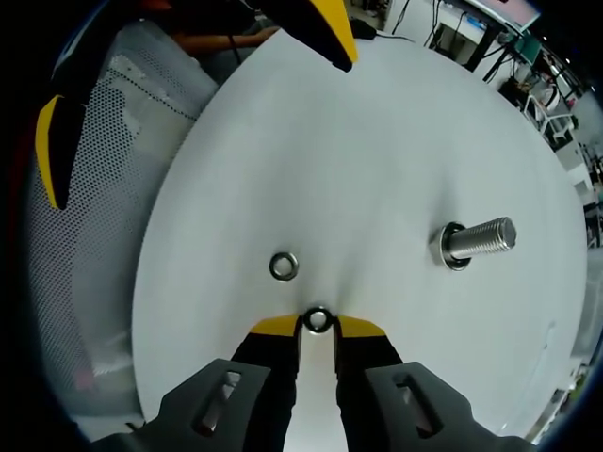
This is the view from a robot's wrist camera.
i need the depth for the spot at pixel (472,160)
About 147 millimeters.

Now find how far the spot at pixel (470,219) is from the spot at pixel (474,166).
About 64 millimeters.

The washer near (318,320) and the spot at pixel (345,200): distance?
About 83 millimeters.

